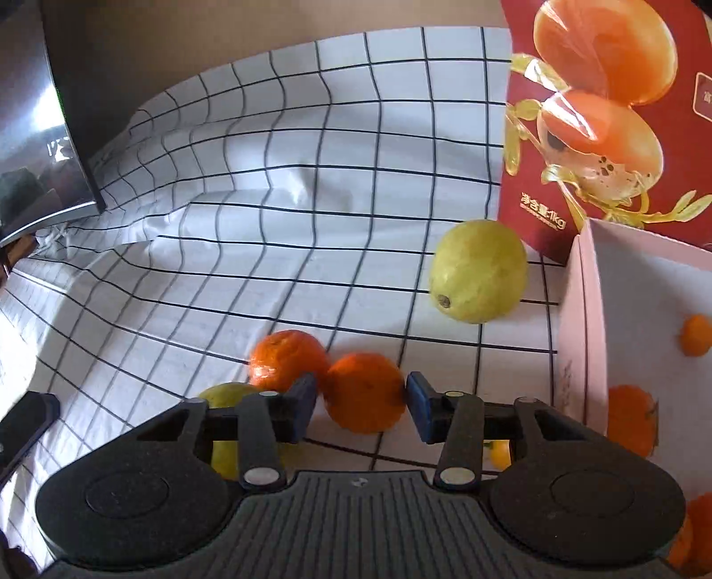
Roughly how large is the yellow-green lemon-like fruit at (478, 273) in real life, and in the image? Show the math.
Actual span ≈ 6.1 cm
Edges: (478, 219), (478, 324)
Span in the image = 324 - 219 = 105 px
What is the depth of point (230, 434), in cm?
8.5
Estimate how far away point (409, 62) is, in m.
0.22
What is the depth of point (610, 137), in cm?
13.3
